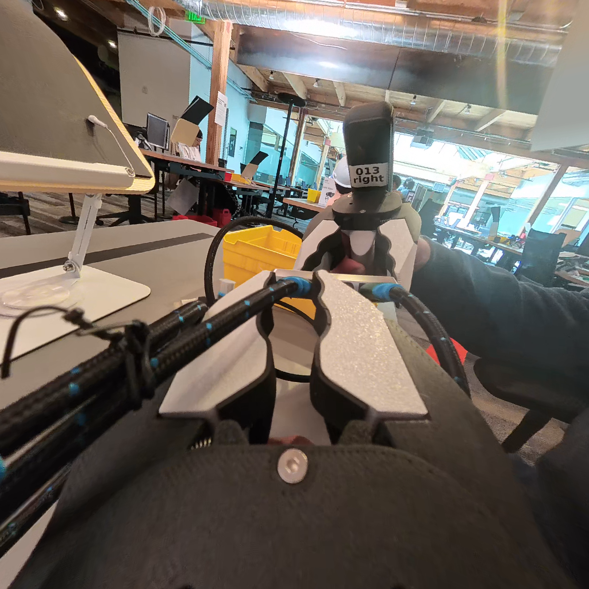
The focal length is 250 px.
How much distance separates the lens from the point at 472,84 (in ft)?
10.65

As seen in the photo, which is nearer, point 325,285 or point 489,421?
point 325,285

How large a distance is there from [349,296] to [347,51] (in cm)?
487.8

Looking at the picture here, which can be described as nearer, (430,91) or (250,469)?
(250,469)

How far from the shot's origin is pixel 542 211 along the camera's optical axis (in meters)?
4.96

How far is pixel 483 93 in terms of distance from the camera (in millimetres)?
3258

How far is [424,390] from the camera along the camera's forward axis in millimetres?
67

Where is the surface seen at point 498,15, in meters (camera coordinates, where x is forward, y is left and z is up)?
(2.888, -2.386, 3.265)

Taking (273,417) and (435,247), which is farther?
(435,247)

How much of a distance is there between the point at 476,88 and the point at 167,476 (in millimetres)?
4867

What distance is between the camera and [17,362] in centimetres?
23.9

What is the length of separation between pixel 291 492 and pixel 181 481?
21 millimetres

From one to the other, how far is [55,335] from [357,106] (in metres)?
0.39

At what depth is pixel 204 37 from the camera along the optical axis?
194.87 inches

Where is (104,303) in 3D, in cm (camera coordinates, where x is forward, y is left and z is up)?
(34.7, 26.7, -1.2)

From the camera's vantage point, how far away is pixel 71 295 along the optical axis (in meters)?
0.34

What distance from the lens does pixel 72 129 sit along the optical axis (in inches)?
11.77
